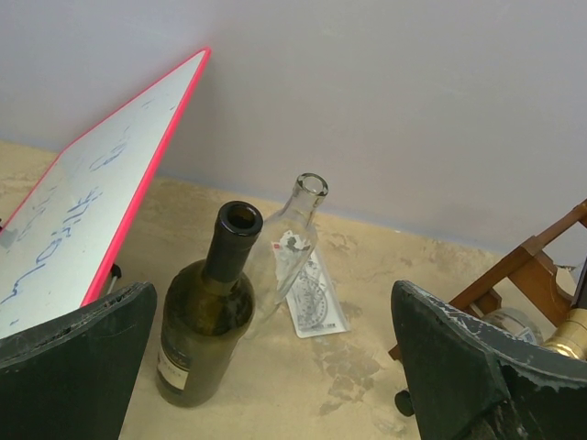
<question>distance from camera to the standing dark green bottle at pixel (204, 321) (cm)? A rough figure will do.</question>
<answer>Judging by eye, the standing dark green bottle at pixel (204, 321) is 30 cm from the camera.</answer>
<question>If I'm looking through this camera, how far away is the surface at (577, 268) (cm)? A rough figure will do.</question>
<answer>The depth of the surface at (577, 268) is 85 cm.</answer>
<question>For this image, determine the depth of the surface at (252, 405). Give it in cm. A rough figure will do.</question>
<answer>Relative to the camera, the surface at (252, 405) sits at a depth of 46 cm.</answer>
